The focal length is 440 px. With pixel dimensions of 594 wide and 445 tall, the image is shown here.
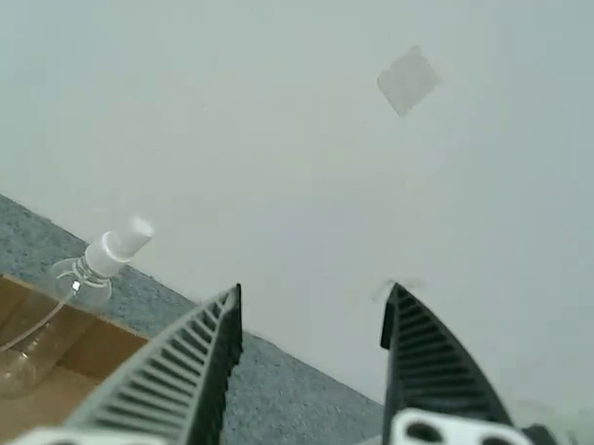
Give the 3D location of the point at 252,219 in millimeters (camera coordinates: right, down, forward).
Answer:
(-56, -4, 557)

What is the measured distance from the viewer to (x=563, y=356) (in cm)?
78.5

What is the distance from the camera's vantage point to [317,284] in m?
0.628

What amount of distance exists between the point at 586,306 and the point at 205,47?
725 millimetres

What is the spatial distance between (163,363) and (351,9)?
46.3 cm

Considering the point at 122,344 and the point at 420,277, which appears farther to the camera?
the point at 420,277

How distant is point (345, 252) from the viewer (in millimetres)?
614

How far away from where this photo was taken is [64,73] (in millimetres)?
442

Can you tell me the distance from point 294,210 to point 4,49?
1.126ft

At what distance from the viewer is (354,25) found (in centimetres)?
48.0

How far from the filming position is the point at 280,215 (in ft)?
1.844

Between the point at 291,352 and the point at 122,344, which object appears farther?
the point at 291,352

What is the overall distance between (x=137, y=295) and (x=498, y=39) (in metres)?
0.517

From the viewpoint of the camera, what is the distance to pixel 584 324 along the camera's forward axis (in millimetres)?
767

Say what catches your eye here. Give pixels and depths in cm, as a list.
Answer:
- bottle [57, 310]: 30.2 cm
- white wall [297, 110]: 50.6 cm

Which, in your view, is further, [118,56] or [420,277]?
[420,277]

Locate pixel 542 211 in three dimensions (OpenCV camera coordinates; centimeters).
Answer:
(35.2, -1.5, 64.1)

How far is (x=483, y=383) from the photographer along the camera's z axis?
3.59 inches
